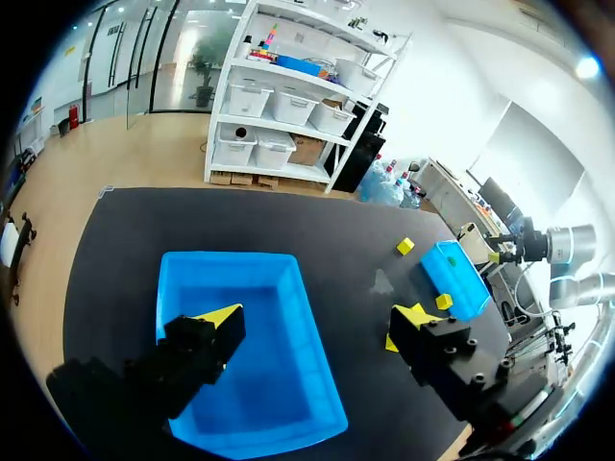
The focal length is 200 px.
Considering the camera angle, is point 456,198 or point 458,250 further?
point 456,198

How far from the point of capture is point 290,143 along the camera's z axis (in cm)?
147.7

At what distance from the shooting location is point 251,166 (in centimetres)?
146.1

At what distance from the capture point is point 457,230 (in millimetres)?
2584

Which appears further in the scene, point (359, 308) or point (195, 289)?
point (359, 308)

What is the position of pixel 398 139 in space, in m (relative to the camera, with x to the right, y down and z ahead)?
(1.050, -1.223, 2.253)

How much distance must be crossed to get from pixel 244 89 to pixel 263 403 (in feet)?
4.715

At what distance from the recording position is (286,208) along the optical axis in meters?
0.428

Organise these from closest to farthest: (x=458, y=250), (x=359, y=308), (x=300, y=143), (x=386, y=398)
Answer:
(x=386, y=398) < (x=359, y=308) < (x=458, y=250) < (x=300, y=143)

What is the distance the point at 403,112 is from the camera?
1964 mm

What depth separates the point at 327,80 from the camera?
117.6 centimetres

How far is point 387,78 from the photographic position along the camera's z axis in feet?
3.597

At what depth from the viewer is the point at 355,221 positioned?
1.635ft

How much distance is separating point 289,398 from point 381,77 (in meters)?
1.700

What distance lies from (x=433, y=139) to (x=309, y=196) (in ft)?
9.189

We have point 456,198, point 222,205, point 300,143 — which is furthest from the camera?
point 456,198

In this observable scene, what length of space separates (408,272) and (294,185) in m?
1.476

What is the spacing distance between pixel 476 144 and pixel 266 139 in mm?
3448

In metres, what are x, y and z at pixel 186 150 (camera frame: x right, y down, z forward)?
(-1.245, -0.809, 1.526)

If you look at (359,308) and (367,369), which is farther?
(359,308)

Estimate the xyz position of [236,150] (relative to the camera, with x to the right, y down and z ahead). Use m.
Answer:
(-0.585, -0.618, 1.310)

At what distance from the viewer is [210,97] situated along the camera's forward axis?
2.016 metres

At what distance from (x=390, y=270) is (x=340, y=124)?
4.388 ft
